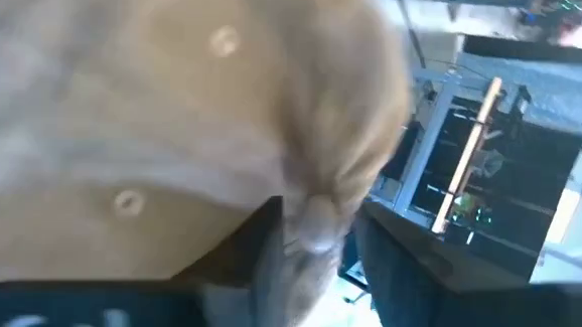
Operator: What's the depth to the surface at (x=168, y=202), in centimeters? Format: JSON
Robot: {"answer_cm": 11}
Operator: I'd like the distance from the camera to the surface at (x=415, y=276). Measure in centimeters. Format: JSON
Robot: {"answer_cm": 7}
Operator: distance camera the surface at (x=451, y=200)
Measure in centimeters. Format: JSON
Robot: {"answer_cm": 254}
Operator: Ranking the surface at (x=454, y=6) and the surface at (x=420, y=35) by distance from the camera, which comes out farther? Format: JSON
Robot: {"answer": "surface at (x=454, y=6)"}
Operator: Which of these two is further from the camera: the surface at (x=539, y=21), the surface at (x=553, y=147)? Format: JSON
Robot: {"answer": "surface at (x=539, y=21)"}
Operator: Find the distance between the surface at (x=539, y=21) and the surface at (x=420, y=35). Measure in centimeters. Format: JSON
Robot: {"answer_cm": 166}
